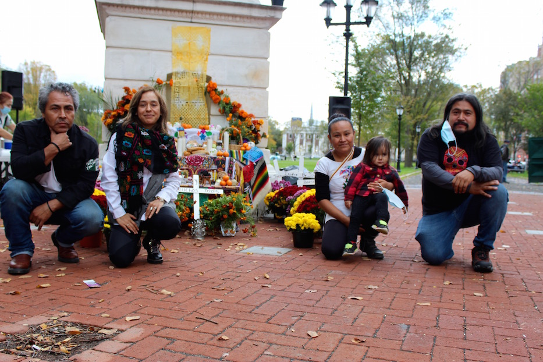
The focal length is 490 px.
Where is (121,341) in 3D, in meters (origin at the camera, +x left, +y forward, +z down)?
(0.82, 2.68, 0.88)

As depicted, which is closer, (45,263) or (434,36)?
(45,263)

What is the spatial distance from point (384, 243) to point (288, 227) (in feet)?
4.34

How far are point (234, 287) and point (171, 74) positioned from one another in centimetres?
588

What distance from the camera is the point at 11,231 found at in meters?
4.04

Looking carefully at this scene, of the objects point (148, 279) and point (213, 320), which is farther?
point (148, 279)

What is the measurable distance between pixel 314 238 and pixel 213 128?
3.22 metres

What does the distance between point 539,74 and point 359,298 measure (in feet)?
236

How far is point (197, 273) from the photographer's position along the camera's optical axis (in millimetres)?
4266

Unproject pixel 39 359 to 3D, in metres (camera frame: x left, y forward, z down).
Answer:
(1.16, 2.46, 0.90)

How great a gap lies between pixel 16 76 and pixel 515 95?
4298 cm

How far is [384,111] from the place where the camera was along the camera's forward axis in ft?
131

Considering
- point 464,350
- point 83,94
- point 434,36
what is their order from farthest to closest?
1. point 83,94
2. point 434,36
3. point 464,350

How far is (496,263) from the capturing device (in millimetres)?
4914

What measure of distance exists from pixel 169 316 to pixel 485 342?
1.89m

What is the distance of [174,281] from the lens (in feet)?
13.1

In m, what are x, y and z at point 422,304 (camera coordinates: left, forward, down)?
(-1.07, 3.47, 0.88)

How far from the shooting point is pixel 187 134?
8.17m

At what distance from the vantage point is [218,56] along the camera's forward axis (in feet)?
29.6

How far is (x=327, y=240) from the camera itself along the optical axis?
194 inches

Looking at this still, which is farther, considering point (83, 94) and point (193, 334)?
point (83, 94)

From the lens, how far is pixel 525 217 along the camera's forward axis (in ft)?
29.9

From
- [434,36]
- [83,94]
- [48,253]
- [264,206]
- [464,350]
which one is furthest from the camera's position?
[83,94]
